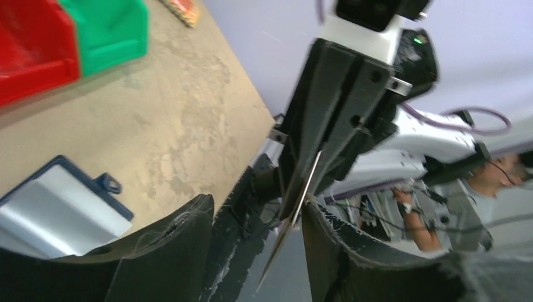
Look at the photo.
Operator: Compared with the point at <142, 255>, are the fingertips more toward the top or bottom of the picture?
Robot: top
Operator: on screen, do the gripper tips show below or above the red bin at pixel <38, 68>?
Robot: below
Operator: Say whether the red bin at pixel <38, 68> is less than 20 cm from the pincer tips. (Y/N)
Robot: N
